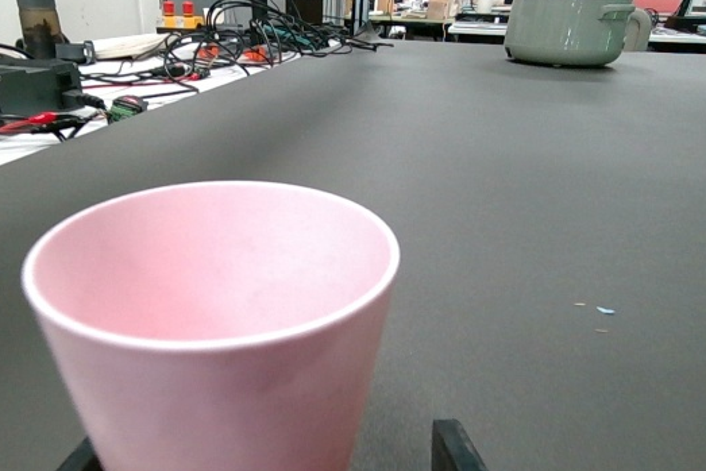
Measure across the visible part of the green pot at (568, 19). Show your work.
Real span ~ 22.6 cm
Opposite edges: (511, 9), (627, 19)
Apparent span = sqrt((627 - 511)**2 + (19 - 9)**2) = 116 px
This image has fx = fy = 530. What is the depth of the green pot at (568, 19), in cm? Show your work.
Depth = focal length * real span / apparent span = 530 * 22.6 / 116 = 103.3 cm
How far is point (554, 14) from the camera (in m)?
1.047
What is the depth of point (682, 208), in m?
0.368
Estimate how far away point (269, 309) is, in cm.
14.7
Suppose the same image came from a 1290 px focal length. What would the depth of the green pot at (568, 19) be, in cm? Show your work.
Depth = focal length * real span / apparent span = 1290 * 22.6 / 116 = 251.3 cm
